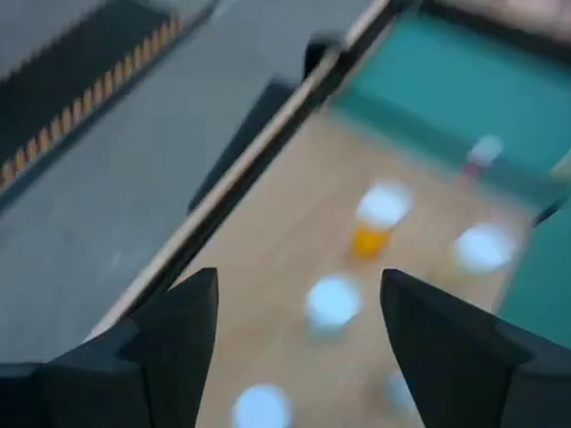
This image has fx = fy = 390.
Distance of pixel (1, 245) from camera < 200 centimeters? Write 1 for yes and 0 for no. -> 1
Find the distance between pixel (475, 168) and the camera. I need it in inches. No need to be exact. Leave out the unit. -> 20
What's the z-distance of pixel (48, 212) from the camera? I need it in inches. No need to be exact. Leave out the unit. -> 56
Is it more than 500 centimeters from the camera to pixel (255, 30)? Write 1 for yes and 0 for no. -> 0
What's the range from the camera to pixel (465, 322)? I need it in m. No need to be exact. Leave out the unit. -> 0.07
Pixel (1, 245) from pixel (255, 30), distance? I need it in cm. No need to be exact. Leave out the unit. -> 144
